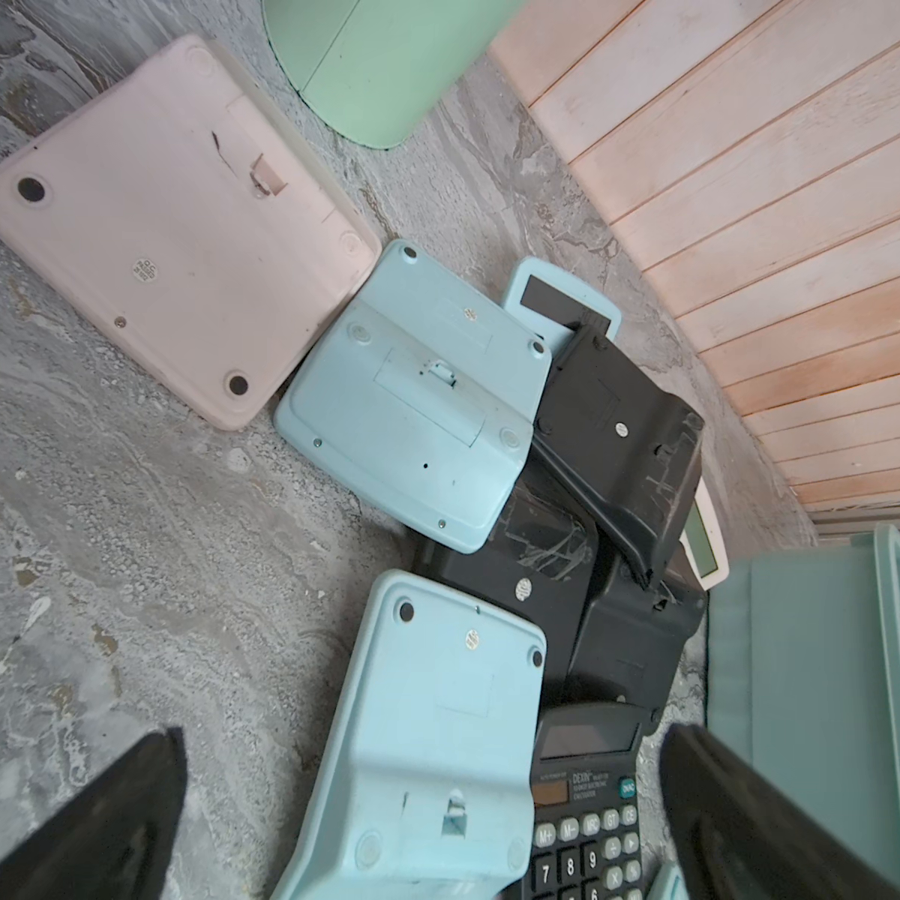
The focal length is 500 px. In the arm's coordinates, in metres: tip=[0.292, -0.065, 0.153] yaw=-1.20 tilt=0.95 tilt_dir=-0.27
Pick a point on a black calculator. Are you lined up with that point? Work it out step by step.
Black calculator: pixel (587, 864)
Going straight down, the gripper lands at: (197, 667)
Error right in the picture ~ 0.211 m
Error up in the picture ~ -0.113 m
Picture right, in the arm's axes = (cos(yaw), sin(yaw)) = (cos(-1.20), sin(-1.20)) = (0.362, -0.932)
Picture up, in the arm's axes = (-sin(yaw), cos(yaw)) = (0.932, 0.362)
Move = error right * picture right + error up * picture up = 0.211 * (0.362, -0.932) + (-0.113) * (0.932, 0.362) = (-0.029, -0.238) m
Goal = tip + move = (0.292, -0.065) + (-0.029, -0.238) = (0.263, -0.303) m
Length of the move = sqrt((-0.029)**2 + (-0.238)**2) = 0.240 m
Lined up (within 0.02 m)? 0.240 >= 0.02, so no
